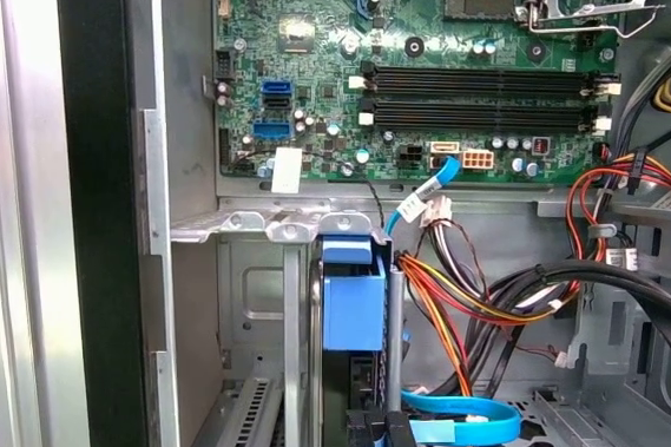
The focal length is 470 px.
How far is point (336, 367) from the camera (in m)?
0.17
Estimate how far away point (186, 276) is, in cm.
24.3
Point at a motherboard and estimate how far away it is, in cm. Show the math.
Position in the image: (385, 68)
Edges: (215, 73), (612, 73)
Size in pixels = 612 - 215 = 397 px
Physical size ≈ 24.1 cm
Distance from the camera = focal length * physical size / size in pixels = 470 * 24.1 / 397 = 28.5 cm
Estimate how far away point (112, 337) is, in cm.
14.4
